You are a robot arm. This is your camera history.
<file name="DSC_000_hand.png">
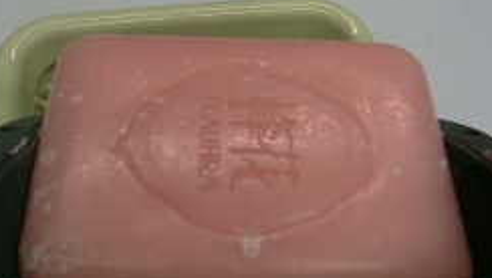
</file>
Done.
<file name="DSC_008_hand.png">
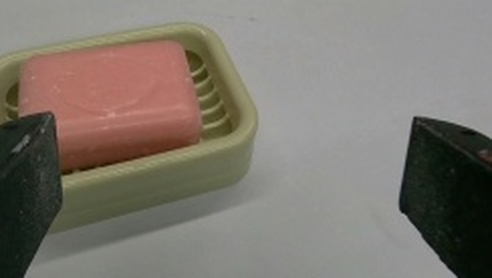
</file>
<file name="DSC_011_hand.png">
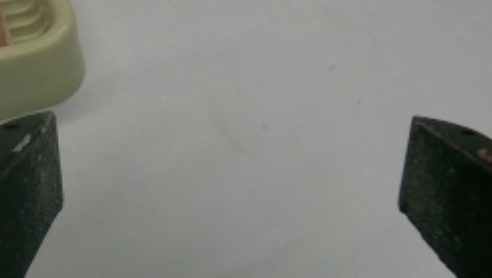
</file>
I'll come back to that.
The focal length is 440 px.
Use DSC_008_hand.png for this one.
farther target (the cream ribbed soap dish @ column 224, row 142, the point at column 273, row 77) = The point at column 273, row 77.
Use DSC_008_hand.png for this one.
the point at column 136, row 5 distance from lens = 28.2 cm.
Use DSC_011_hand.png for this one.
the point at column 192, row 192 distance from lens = 17.2 cm.
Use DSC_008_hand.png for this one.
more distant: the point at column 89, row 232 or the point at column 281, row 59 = The point at column 281, row 59.
